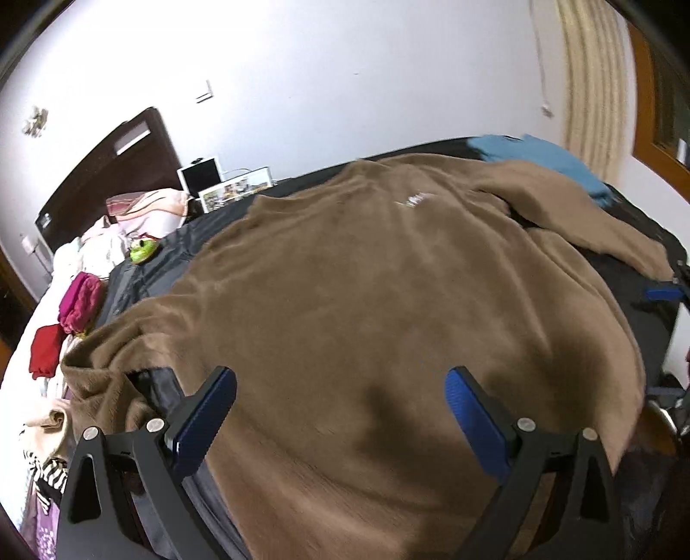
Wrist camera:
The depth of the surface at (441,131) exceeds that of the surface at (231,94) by 13.0 centimeters.
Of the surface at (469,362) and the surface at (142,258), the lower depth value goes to the surface at (469,362).
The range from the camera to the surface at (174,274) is 38.9 centimeters.
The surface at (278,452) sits 16.6 centimeters from the camera.
